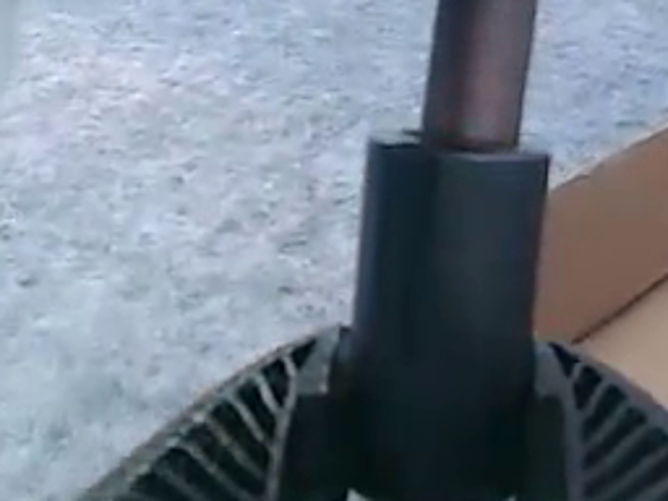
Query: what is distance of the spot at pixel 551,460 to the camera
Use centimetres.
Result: 11.4 cm
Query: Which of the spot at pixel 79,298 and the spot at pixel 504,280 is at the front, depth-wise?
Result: the spot at pixel 504,280
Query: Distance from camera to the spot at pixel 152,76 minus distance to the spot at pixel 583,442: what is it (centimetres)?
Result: 29.5 cm
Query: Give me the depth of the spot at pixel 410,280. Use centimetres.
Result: 11.8 cm
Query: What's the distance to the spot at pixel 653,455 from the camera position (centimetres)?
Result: 10.7 cm
